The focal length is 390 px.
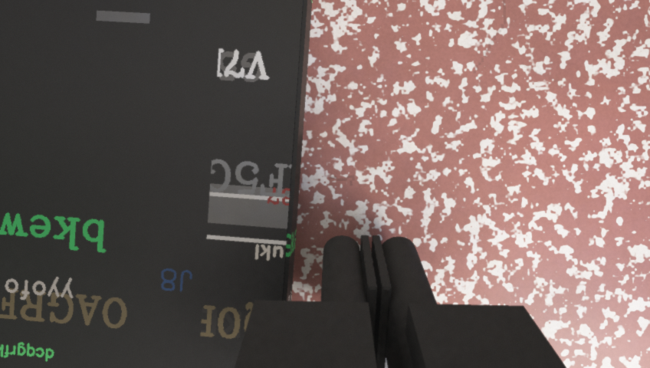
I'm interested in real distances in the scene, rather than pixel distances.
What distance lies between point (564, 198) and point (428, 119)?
42 mm

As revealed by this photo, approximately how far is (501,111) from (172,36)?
3.45 inches

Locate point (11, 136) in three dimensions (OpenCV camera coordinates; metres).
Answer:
(-0.080, -0.012, 0.100)

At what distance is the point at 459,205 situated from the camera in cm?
10.7

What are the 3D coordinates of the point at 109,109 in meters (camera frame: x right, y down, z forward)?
(-0.054, -0.019, 0.098)

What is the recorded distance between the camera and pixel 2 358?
0.332 ft

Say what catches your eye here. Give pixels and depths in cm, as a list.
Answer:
- book (146, 176): 9.8 cm

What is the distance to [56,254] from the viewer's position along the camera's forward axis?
0.100 meters

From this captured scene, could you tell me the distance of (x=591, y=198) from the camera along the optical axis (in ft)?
0.346

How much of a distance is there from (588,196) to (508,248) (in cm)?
2.5

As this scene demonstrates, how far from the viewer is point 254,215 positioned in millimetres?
97

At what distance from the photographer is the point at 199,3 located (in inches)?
3.82

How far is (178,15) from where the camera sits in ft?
0.319

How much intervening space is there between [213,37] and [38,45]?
0.146ft

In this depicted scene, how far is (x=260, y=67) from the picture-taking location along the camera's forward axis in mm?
97
